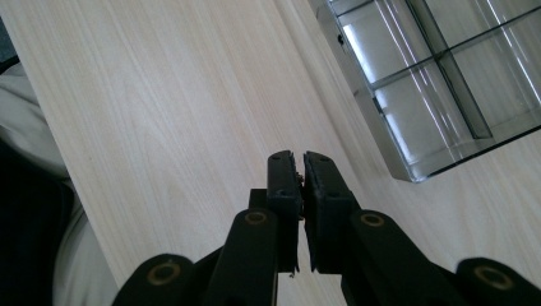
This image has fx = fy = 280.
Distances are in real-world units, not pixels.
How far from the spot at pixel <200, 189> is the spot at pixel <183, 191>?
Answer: 14 mm.
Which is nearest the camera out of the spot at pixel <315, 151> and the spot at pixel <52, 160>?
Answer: The spot at pixel <315, 151>.
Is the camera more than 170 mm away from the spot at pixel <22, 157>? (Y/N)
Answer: Y.
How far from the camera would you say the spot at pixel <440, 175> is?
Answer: 192 mm.
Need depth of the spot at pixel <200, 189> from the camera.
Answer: 204 mm.
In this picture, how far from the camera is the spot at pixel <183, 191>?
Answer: 205 mm.
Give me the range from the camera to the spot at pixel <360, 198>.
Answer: 196 mm.
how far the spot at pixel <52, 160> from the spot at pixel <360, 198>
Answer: 328 mm.
